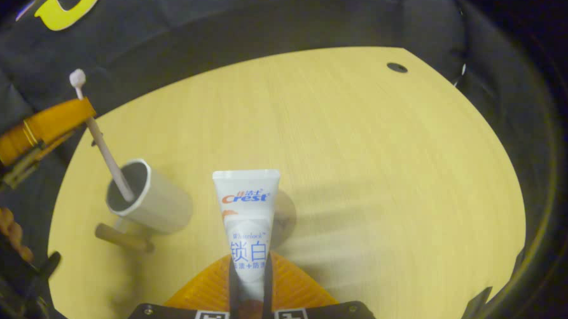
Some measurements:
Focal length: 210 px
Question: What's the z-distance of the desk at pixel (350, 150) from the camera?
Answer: 28.4cm

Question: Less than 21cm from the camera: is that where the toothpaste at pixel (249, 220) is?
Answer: Yes

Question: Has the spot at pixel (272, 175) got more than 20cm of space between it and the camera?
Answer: No

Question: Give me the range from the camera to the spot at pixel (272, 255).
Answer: 12.7cm

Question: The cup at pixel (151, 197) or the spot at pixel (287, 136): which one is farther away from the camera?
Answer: The spot at pixel (287, 136)

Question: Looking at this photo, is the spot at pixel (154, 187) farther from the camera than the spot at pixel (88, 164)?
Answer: No

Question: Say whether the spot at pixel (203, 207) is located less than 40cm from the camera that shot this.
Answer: Yes

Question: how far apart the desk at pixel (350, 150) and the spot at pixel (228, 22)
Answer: 46.6cm

